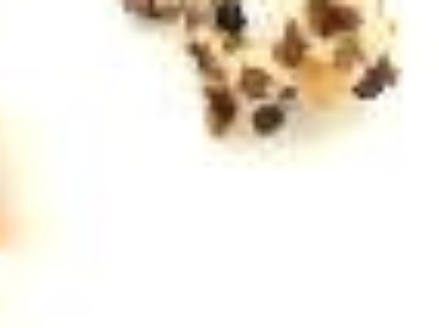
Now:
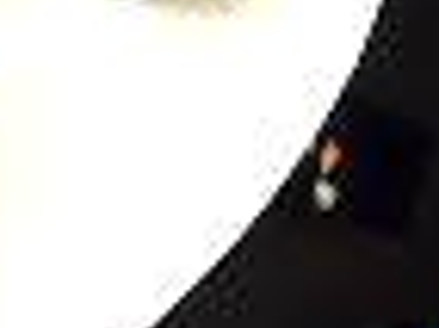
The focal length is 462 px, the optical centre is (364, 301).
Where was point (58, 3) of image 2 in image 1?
[151, 178]
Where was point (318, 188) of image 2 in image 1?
out of view
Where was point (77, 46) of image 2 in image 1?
[198, 234]
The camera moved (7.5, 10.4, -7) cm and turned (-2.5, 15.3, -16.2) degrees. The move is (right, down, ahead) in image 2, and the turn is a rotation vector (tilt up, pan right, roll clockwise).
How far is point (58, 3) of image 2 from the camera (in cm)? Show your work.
In image 1: (151, 178)
Lens distortion: too large to triangulate
Depth ≈ 24.3 cm
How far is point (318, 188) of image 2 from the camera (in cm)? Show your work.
In image 1: out of view, so can't triangulate
Depth ≈ 112.8 cm
